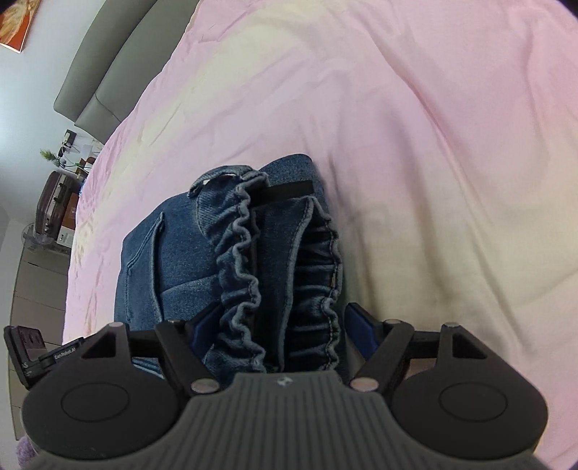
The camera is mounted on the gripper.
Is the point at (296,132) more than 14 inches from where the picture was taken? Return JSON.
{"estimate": false}
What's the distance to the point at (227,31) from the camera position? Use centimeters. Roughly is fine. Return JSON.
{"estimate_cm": 42}
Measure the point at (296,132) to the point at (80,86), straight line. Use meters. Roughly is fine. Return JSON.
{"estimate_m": 1.18}
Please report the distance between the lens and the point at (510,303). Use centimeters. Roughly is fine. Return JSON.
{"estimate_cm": 9}
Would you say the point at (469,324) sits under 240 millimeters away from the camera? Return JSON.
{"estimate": true}
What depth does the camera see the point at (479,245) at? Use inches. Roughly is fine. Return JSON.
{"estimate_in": 4}
